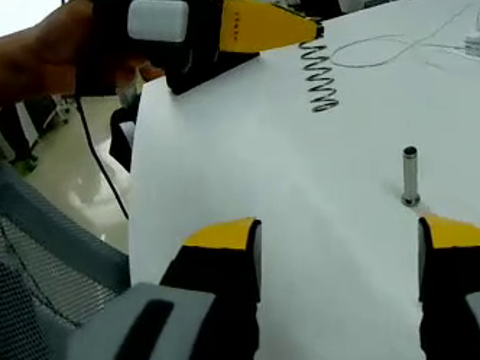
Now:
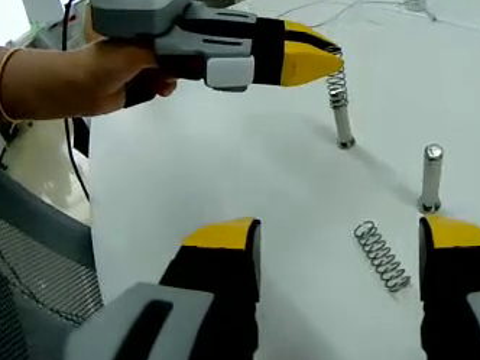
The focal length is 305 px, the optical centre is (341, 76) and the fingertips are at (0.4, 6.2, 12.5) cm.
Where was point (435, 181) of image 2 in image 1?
out of view
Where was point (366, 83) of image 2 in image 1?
[431, 133]
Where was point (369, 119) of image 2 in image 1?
[433, 171]
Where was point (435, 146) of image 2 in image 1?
out of view
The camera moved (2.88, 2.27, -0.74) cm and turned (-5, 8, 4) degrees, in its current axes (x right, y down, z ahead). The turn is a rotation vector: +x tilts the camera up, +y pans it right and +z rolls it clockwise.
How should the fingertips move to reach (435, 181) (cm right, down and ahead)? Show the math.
In image 1: out of view, so can't triangulate
Depth ≈ 18.1 cm
Right of the camera ≈ 6.1 cm
Down from the camera ≈ 6.7 cm
From the fingertips = (right, down, depth) - fingertips = (6.1, 6.7, 18.1) - (0.4, 6.2, 12.5) = (5.7, 0.5, 5.6) cm
Between the fingers? no
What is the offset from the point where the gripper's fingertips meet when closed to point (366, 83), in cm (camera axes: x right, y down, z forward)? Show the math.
In image 1: (431, 133)
Lens distortion: too large to triangulate
Depth ≈ 36.5 cm
Right of the camera = (x - centre x) * depth / focal length = (366 - 341) * 36.5 / 305 = 3.0 cm
Down from the camera = (y - centre y) * depth / focal length = (83 - 76) * 36.5 / 305 = 0.8 cm
From the fingertips = (right, down, depth) - fingertips = (3.0, 0.8, 36.5) - (0.4, 6.2, 12.5) = (2.6, -5.4, 24.0) cm
Between the fingers? no
